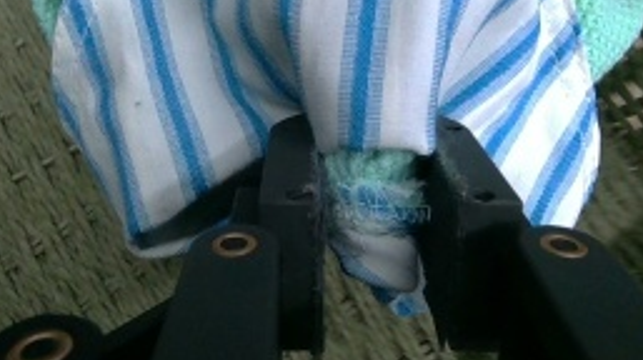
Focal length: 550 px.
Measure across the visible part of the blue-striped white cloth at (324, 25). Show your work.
Actual size ≈ 9.6 cm
Opposite edges: (56, 36), (574, 16)
Apparent size = √((574 − 56)² + (36 − 16)²) = 518 px
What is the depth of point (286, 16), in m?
0.087
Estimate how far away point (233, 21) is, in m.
0.096
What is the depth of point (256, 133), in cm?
9.9
